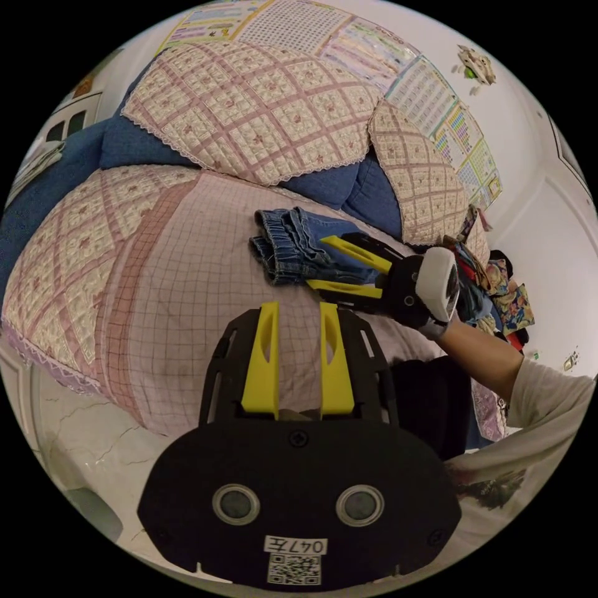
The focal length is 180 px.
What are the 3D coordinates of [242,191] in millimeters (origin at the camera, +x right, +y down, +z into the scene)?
(-198, -373, 492)

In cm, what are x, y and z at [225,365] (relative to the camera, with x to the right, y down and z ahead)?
(-3.6, 2.9, 7.5)

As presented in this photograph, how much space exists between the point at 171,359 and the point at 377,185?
39.35 inches

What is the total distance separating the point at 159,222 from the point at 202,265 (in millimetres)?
172

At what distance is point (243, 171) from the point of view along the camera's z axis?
51.1 cm

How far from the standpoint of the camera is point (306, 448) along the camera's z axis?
0.04m

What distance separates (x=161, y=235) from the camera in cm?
27.6

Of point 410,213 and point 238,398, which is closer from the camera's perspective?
point 238,398

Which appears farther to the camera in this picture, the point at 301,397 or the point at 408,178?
the point at 408,178

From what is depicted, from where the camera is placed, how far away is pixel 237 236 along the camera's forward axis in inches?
14.64

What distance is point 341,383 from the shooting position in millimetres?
70

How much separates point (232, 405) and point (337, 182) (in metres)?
0.84

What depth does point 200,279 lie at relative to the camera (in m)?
0.28

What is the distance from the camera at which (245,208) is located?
444mm

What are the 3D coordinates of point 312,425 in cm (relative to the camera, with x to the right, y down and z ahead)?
(0.4, 4.1, 5.0)

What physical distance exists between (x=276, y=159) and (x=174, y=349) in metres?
0.67

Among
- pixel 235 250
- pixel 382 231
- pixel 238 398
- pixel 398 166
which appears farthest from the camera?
pixel 382 231

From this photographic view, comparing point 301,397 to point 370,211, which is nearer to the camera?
point 301,397

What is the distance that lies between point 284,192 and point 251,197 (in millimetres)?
200

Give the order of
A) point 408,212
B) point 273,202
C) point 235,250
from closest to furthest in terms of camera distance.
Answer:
point 235,250 < point 273,202 < point 408,212

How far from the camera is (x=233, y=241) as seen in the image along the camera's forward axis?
14.16 inches

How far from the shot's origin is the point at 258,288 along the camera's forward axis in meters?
0.32

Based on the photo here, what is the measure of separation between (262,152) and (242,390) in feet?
2.35
